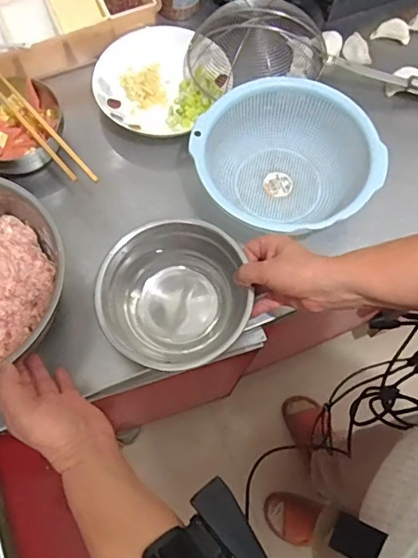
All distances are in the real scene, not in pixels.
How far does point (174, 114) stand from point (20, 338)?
389mm

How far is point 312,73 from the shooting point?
74.9 centimetres

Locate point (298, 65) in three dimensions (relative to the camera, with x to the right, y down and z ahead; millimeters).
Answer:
(137, -327, 749)

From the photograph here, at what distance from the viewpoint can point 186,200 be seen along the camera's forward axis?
66.1 centimetres

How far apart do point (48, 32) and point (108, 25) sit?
3.50 inches

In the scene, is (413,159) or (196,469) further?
(196,469)

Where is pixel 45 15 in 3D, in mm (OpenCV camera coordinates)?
(-247, -397, 715)

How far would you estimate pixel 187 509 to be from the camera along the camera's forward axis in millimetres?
1239

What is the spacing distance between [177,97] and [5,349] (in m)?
0.438

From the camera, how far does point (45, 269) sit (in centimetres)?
56.2

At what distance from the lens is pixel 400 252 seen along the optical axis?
0.451 m

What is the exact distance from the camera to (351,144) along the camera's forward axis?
2.113ft

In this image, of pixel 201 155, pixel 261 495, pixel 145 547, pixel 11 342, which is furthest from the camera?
pixel 261 495

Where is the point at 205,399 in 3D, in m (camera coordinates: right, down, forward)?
(-0.010, 0.316, 1.254)

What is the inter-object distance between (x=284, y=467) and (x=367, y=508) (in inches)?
33.07

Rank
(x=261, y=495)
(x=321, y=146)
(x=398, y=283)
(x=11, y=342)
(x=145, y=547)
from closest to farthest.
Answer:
1. (x=145, y=547)
2. (x=398, y=283)
3. (x=11, y=342)
4. (x=321, y=146)
5. (x=261, y=495)

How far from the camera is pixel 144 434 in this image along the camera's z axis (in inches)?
50.79

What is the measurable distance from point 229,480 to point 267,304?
2.895ft

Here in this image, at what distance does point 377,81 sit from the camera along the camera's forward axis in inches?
28.80

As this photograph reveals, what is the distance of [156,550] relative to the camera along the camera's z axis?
328mm

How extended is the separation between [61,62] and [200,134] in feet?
0.923

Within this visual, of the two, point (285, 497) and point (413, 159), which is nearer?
point (413, 159)

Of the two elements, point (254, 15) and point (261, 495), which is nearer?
point (254, 15)
